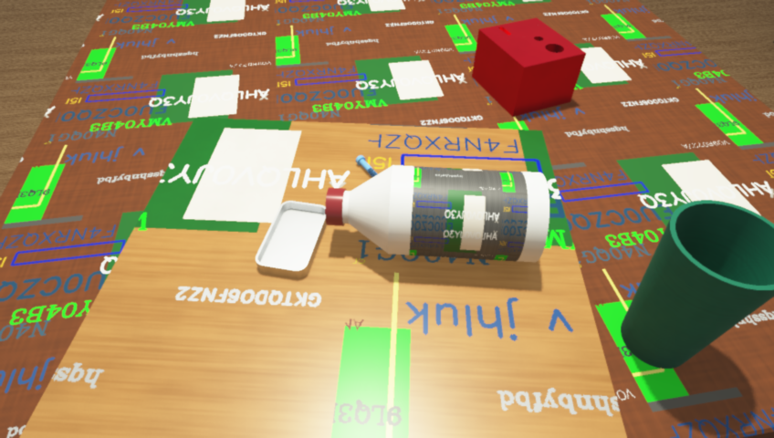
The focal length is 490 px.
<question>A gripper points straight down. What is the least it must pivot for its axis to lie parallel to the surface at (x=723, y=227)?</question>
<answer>5°</answer>
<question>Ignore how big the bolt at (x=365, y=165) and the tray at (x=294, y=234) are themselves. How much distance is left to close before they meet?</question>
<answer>58 millimetres</answer>
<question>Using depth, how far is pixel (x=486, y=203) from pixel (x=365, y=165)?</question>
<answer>153 millimetres</answer>
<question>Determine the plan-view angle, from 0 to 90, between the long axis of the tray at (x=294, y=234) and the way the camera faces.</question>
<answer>10°</answer>
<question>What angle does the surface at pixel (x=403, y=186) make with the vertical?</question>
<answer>76°</answer>
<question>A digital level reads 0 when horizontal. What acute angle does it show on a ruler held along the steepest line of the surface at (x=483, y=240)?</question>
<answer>77°</answer>
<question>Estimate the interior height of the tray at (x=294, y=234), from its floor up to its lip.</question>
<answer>8 millimetres</answer>
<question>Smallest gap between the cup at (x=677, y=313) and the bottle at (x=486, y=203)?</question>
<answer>65 millimetres</answer>
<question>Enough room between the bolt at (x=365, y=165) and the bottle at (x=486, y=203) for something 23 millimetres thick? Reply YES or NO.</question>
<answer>YES</answer>
